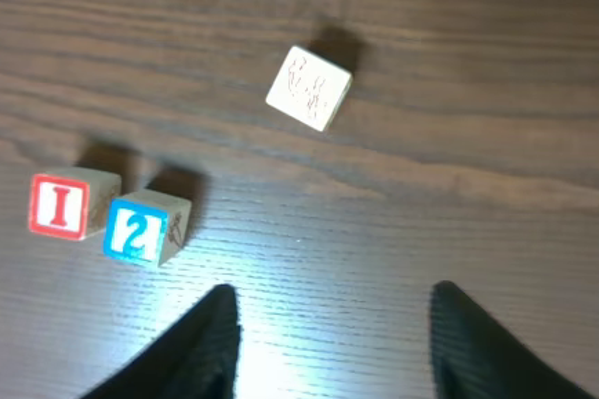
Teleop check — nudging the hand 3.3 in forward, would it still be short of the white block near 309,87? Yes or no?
Yes
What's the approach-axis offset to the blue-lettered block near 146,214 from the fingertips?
Approx. 11.2 cm
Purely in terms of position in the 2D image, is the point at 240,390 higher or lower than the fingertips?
Lower
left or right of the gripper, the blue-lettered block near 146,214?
Left
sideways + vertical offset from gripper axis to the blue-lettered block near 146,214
Left 8.9 cm; down 4.6 cm
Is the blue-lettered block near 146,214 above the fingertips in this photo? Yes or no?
Yes
